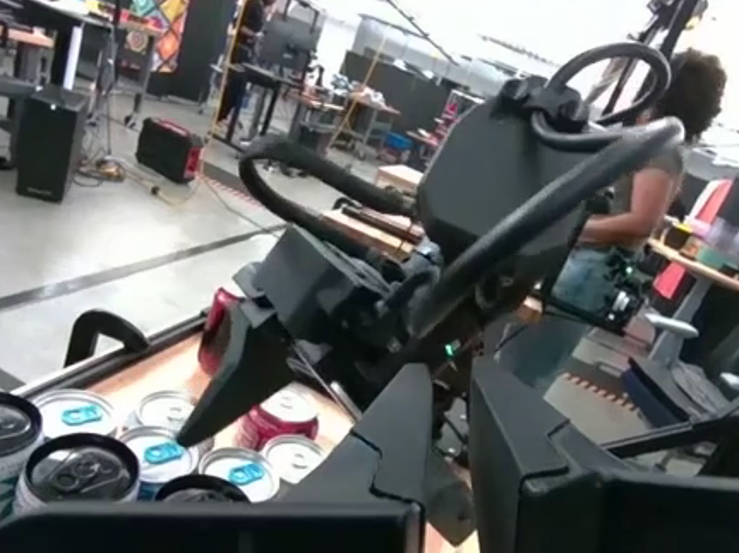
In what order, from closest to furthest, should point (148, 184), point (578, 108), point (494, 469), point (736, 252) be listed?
point (494, 469) < point (578, 108) < point (736, 252) < point (148, 184)

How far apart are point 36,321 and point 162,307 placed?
0.56 metres

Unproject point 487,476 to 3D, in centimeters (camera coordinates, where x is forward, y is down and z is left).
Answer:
(8.7, 3.2, -1.9)

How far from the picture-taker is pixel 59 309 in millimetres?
2313

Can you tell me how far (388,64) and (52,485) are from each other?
207.49 inches

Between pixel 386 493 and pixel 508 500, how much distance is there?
25mm

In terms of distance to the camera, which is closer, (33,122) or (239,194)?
(33,122)

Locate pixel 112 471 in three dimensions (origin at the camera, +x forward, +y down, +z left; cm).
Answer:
(29.3, 10.4, 13.7)

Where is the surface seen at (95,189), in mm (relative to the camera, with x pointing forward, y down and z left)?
(3731, -580, 1823)

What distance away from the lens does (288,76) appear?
527.3cm

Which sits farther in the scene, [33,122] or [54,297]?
[33,122]

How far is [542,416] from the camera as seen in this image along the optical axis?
0.257 ft

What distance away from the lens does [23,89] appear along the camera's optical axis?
3.30 metres

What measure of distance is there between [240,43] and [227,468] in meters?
5.48

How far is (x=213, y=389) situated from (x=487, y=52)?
5163mm

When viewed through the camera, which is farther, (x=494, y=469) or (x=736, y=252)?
(x=736, y=252)

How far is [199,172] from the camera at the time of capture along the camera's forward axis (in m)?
4.79

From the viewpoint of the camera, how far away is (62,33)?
3.58 metres

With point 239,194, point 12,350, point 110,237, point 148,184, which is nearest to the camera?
point 12,350

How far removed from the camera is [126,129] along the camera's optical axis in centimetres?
503.2

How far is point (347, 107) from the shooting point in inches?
206.36

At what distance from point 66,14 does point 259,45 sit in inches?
75.90

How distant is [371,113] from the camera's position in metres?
5.29
